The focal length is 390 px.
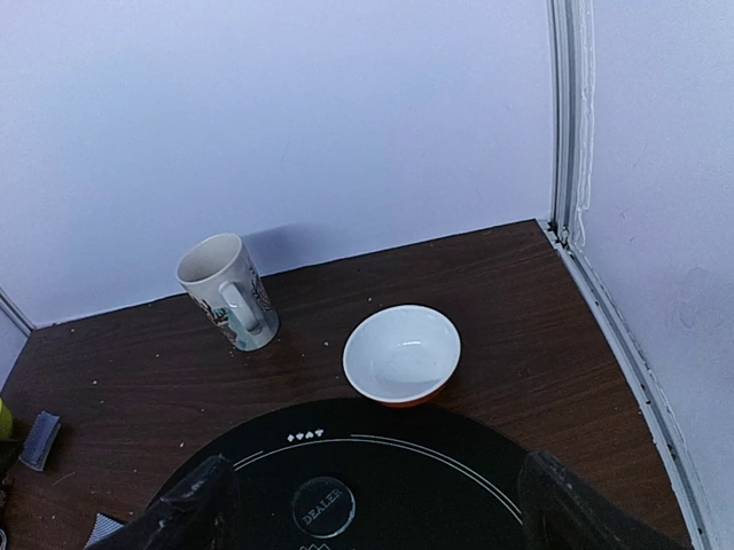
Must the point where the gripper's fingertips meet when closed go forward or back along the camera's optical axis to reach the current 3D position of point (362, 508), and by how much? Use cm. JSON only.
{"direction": "forward", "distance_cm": 22.2}

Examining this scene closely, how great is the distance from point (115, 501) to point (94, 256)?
429 mm

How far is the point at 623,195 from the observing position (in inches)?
15.46

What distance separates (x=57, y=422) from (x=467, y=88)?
770mm

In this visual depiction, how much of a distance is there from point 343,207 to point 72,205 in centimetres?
46.4

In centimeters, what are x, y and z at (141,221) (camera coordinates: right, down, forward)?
(-36.8, -8.0, 54.5)

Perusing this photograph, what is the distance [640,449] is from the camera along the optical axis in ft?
0.927

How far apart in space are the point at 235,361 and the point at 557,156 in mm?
528

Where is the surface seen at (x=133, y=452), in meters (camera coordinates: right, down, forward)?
(-0.310, 0.234, 0.403)

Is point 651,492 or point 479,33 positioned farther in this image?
point 479,33

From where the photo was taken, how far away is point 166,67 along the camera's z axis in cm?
40.4

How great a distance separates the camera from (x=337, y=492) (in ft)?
1.063

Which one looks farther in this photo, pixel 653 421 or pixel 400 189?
pixel 400 189

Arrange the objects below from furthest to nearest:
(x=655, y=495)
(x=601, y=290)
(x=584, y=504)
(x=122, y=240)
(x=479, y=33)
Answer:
(x=122, y=240) → (x=601, y=290) → (x=479, y=33) → (x=655, y=495) → (x=584, y=504)

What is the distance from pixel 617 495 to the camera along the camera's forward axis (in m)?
0.260

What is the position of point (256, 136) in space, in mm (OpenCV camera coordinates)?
(-153, -178, 477)

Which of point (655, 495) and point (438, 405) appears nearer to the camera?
point (655, 495)

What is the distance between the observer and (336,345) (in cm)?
47.3

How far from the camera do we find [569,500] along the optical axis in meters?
0.065

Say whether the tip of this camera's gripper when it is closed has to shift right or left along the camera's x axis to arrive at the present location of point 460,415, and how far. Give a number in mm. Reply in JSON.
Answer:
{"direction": "right", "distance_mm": 86}

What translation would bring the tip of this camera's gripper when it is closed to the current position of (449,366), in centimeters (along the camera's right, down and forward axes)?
(7.2, 3.5, 27.0)

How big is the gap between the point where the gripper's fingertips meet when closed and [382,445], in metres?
0.292

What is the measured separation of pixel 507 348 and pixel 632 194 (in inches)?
9.12

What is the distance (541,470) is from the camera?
80 mm

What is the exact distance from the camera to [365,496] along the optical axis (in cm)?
32.2

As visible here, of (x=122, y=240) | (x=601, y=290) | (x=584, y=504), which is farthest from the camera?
(x=122, y=240)

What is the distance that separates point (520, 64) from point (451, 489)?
488 mm
